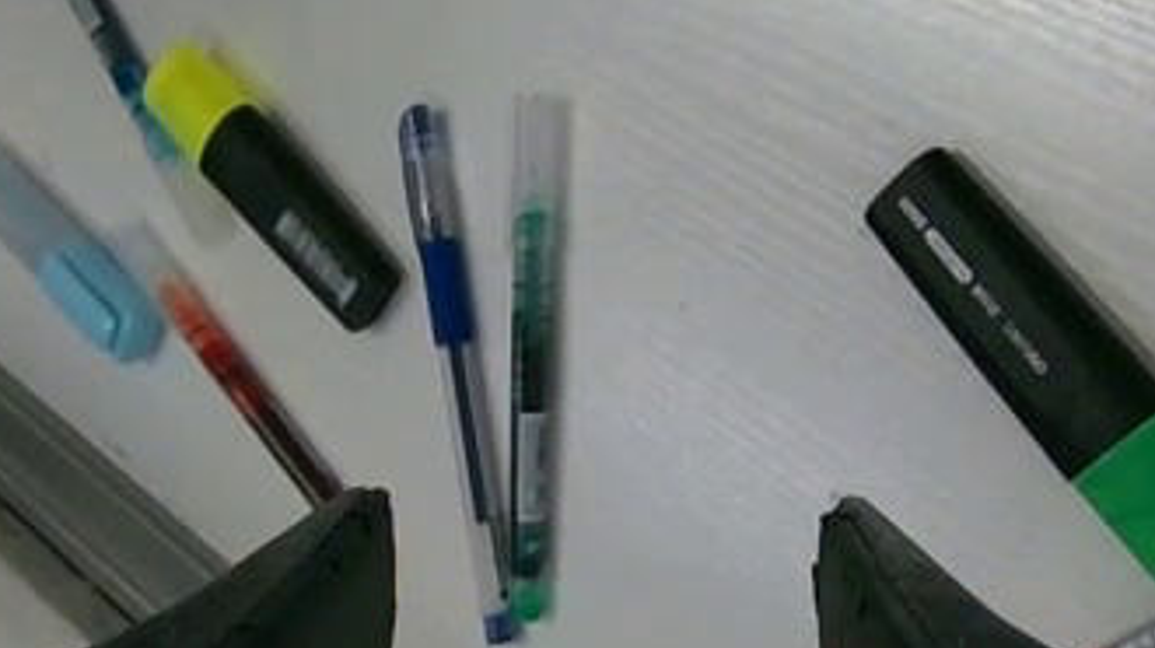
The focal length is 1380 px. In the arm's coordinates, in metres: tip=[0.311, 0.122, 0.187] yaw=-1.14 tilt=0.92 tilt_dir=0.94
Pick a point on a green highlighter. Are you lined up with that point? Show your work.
Green highlighter: at (1139, 460)
Where the gripper would land if it went straight down: (1043, 374)
Gap right in the picture ≈ 0.020 m
Gap up in the picture ≈ -0.016 m
Picture right, in the arm's axes = (cos(yaw), sin(yaw)) = (cos(-1.14), sin(-1.14)) = (0.418, -0.909)
Picture up, in the arm's axes = (-sin(yaw), cos(yaw)) = (0.909, 0.418)
Move = gap right × picture right + gap up × picture up = 0.020 × (0.418, -0.909) + (-0.016) × (0.909, 0.418) = (-0.006, -0.025) m
Goal = tip + move = (0.311, 0.122) + (-0.006, -0.025) = (0.305, 0.097) m
Length of the move = √((-0.006)² + (-0.025)²) = 0.026 m
Lined up (within 0.02 m)? 0.026 ≥ 0.02, so no
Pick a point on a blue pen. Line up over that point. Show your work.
Blue pen: at (432, 197)
Where the gripper would land if it went straight down: (1043, 374)
Gap right in the picture ≈ -0.171 m
Gap up in the picture ≈ 0.035 m
Picture right, in the arm's axes = (cos(yaw), sin(yaw)) = (cos(-1.14), sin(-1.14)) = (0.418, -0.909)
Picture up, in the arm's axes = (-sin(yaw), cos(yaw)) = (0.909, 0.418)
Move = gap right × picture right + gap up × picture up = -0.171 × (0.418, -0.909) + 0.035 × (0.909, 0.418) = (-0.040, 0.170) m
Goal = tip + move = (0.311, 0.122) + (-0.040, 0.170) = (0.271, 0.292) m
Length of the move = √((-0.040)² + 0.170²) = 0.175 m
Lined up to begin with (within 0.02 m)? 0.175 ≥ 0.02, so no
